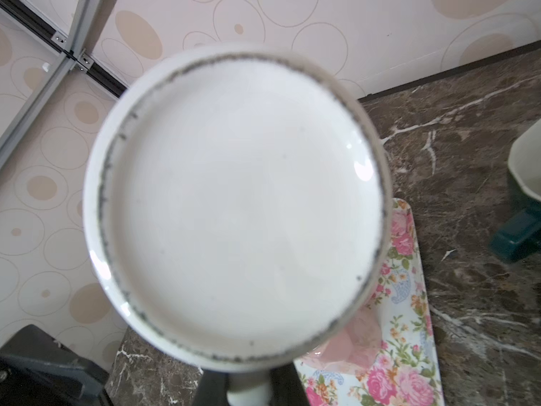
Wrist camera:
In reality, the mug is 74 millimeters wide.
